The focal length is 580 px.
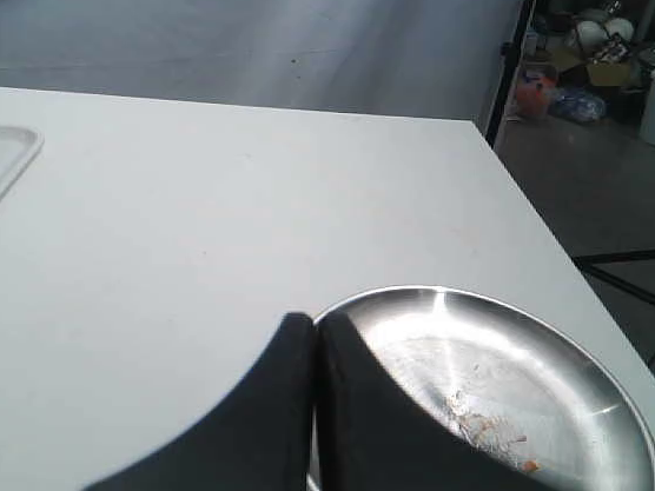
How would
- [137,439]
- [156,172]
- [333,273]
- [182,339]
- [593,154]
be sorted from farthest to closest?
1. [593,154]
2. [156,172]
3. [333,273]
4. [182,339]
5. [137,439]

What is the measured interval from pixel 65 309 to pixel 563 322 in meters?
0.34

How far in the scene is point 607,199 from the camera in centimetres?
255.4

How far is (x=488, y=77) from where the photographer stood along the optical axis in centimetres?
136.6

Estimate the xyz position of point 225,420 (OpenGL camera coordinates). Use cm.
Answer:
(-1.4, -2.3, -7.8)

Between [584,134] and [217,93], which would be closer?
[217,93]

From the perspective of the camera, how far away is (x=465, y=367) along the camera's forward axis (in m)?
0.37

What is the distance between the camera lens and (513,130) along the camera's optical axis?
3.11 m

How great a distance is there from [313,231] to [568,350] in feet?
0.69

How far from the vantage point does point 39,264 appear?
0.41 metres

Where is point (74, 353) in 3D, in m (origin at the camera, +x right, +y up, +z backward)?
(-0.151, -0.065, -0.347)

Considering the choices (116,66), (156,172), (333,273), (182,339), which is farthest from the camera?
(116,66)

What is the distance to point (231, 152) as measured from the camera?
0.59 meters

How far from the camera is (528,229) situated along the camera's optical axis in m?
0.53

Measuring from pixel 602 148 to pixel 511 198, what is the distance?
279.5 centimetres

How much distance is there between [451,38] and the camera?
51.03 inches

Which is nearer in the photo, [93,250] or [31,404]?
[31,404]

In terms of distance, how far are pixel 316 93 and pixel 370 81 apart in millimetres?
127

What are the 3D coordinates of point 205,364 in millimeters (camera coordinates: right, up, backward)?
(-74, -72, -353)

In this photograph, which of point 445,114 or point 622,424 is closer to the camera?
point 622,424

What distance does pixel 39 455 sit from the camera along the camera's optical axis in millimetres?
291

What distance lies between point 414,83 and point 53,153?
96.5 centimetres

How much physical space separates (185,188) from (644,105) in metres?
3.49
